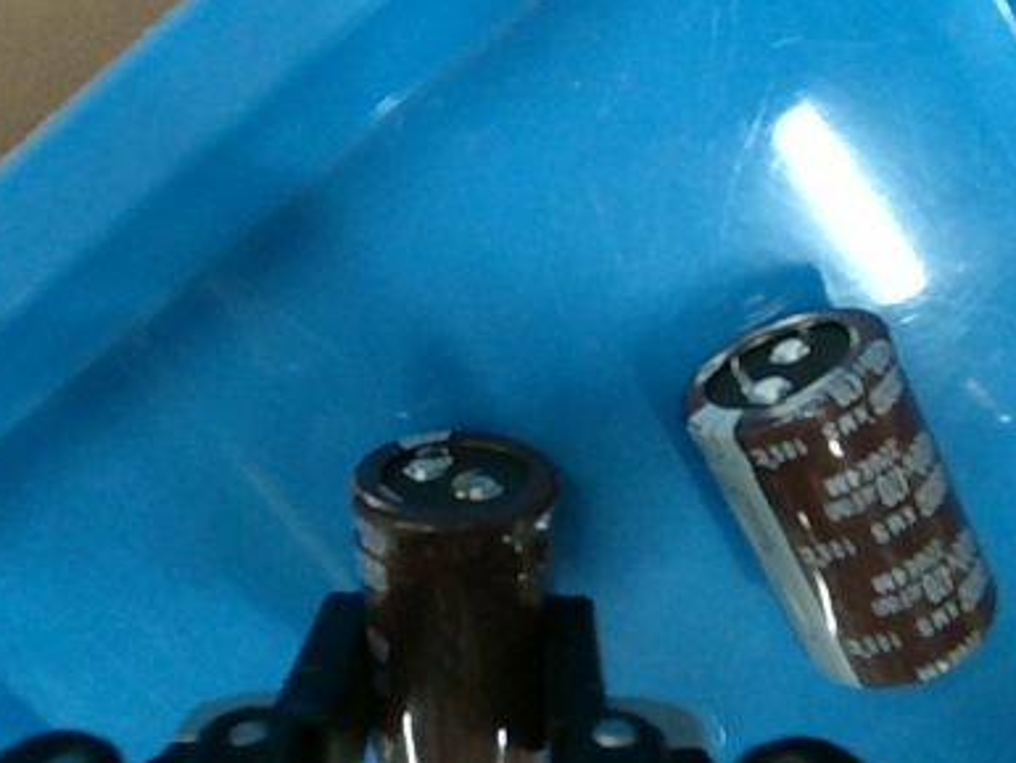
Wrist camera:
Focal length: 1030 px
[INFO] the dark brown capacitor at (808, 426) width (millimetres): 27
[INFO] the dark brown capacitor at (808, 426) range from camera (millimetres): 127
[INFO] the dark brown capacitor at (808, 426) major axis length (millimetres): 51
